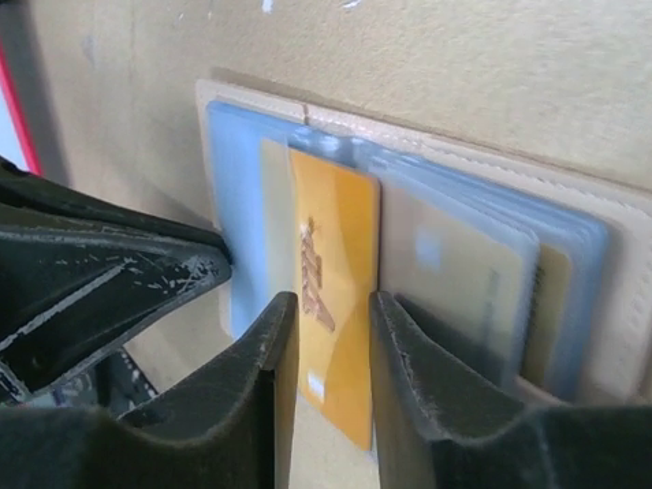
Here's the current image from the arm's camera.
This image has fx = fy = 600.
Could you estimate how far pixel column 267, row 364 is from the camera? That's 9.9 centimeters.
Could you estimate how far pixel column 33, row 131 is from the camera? That's 39.3 centimeters.
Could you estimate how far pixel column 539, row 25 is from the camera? That's 11.3 centimeters.
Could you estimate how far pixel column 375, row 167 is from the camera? That's 15.2 centimeters.
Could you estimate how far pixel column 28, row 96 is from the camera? That's 38.3 centimeters.
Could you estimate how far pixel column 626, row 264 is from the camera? That's 11.2 centimeters.
